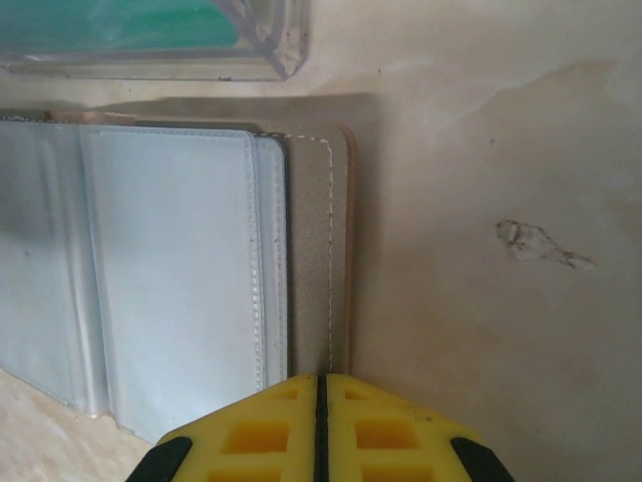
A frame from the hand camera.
By my estimate, the surface at 380,208 is 8.1 centimetres from the camera.
Taking depth into account, the surface at 373,126 and the surface at 162,224 are 5.8 centimetres apart.
The distance from the surface at 380,208 to the surface at 313,185 is 1.5 centimetres.
The surface at 319,118 and the surface at 579,122 sit about 4.7 centimetres from each other.
The depth of the surface at 347,194 is 8.0 centimetres.
In this image, the depth of the surface at 162,224 is roughly 9.9 centimetres.
From where the picture was taken, the surface at 319,118 is about 8.2 centimetres away.
The surface at 313,185 lies at roughly 8.1 centimetres from the camera.
